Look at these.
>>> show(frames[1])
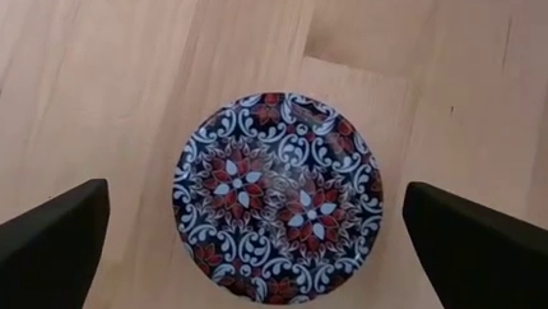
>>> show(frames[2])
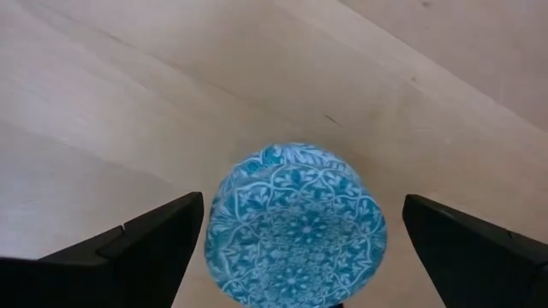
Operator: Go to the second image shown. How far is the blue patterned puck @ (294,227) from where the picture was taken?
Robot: about 3.4 inches
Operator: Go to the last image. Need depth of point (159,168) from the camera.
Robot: about 4.6 inches
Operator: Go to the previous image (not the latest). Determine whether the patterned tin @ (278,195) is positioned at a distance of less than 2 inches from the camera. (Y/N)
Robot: N
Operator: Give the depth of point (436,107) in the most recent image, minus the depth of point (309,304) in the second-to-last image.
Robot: -1.6 inches
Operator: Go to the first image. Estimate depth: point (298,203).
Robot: about 4.8 inches
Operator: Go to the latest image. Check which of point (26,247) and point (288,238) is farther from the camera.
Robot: point (26,247)
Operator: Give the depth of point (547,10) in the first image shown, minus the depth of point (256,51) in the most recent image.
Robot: 2.8 inches
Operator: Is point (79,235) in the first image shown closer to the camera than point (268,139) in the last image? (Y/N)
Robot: Y
